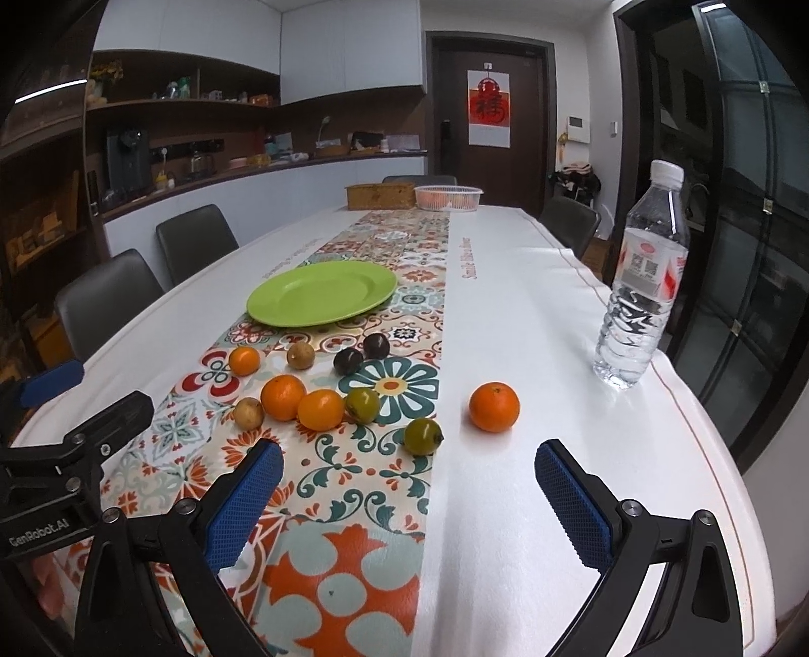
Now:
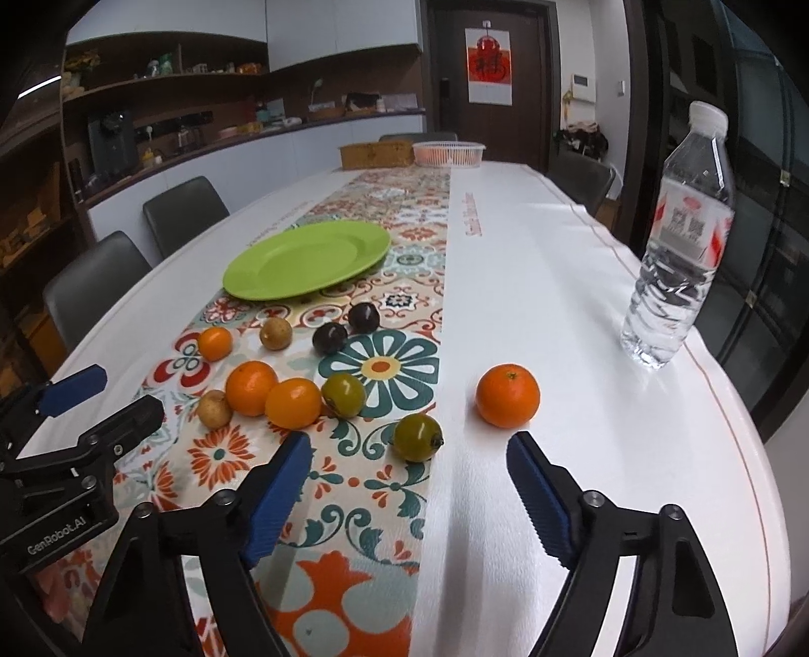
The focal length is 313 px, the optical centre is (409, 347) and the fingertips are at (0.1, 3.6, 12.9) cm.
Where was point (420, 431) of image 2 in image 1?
[425, 431]
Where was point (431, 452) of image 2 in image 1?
[433, 447]
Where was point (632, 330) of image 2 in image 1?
[602, 358]
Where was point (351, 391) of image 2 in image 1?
[370, 401]
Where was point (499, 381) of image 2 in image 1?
[487, 394]
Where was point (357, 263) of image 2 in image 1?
[367, 300]
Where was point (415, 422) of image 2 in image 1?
[421, 424]
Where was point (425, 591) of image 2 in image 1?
[430, 554]
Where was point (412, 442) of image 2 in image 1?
[418, 439]
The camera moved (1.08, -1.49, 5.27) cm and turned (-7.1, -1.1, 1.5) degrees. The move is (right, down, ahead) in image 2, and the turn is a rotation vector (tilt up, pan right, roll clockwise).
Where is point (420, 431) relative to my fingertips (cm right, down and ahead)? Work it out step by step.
Same point in image 1: (425, 431)
Lens distortion: small
Without the rotation = (425, 431) rotated by (7.1, 1.1, -1.5) degrees = (432, 390)
Parallax in y = 390 - 431 = -41 px
Pixels from centre = 390 - 347 = 43 px
Depth = (focal length * move down - pixels from centre * move ahead) / parallax = (313 * (-1.49) - 43 * 5.27) / (-41) = (-466.37 - 226.61) / (-41) = -692.98 / (-41) = 16.9 cm
Right of the camera = (x - centre x) * depth / focal length = (420 - 409) * 16.9 / 313 = 0.6 cm
Down from the camera = (y - centre y) * depth / focal length = (431 - 347) * 16.9 / 313 = 4.5 cm
Offset = (right, down, depth) - fingertips = (0.6, 4.5, 16.9) - (0.1, 3.6, 12.9) = (0.5, 0.9, 4.0) cm
Would closing now pinch that exact spot? no
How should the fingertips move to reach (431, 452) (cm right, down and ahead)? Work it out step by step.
Same point in image 1: (433, 447)
Lens distortion: small
Without the rotation = (433, 447) rotated by (7.1, 1.1, -1.5) degrees = (440, 405)
Parallax in y = 405 - 452 = -47 px
Pixels from centre = 405 - 347 = 58 px
Depth = (focal length * move down - pixels from centre * move ahead) / parallax = (313 * (-1.49) - 58 * 5.27) / (-47) = (-466.37 - 305.66) / (-47) = -772.03 / (-47) = 16.4 cm
Right of the camera: about 1.2 cm
Down from the camera: about 5.7 cm
Offset = (right, down, depth) - fingertips = (1.2, 5.7, 16.4) - (0.1, 3.6, 12.9) = (1.1, 2.1, 3.5) cm
Would closing now pinch that exact spot? no
